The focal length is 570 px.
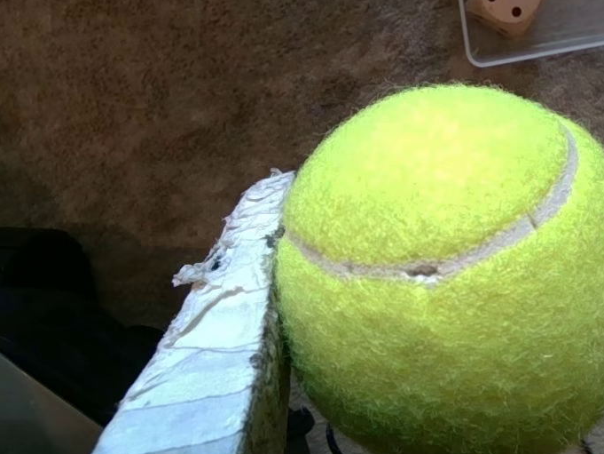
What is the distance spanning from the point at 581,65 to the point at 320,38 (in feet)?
0.735

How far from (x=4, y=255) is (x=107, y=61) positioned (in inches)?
7.23

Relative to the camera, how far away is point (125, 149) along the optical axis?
54.7cm

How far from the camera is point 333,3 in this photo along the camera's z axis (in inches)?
19.04

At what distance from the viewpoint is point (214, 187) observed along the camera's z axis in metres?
0.538

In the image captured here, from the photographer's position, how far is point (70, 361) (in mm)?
332

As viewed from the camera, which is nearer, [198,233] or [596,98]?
[596,98]

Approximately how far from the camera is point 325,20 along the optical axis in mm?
488

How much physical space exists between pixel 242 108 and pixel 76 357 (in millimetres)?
261

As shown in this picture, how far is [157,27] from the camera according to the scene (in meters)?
0.518

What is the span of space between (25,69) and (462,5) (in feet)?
1.265

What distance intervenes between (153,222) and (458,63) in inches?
12.26

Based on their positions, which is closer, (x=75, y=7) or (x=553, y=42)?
(x=553, y=42)

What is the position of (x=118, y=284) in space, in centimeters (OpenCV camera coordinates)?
(-17.1, 5.5, 57.7)

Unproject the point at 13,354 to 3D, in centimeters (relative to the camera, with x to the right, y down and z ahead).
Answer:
(-14.2, 6.4, 31.1)

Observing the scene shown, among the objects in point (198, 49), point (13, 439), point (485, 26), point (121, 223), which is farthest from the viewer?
point (121, 223)

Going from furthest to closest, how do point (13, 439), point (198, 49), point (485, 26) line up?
point (198, 49)
point (485, 26)
point (13, 439)

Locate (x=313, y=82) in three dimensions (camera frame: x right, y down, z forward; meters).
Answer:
(0.011, -0.126, 0.501)

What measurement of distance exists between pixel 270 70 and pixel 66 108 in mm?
189

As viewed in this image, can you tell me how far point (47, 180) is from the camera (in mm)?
568

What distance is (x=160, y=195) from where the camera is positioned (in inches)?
21.65

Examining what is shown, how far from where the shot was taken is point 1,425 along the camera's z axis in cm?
32.1

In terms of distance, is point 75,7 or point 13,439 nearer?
point 13,439
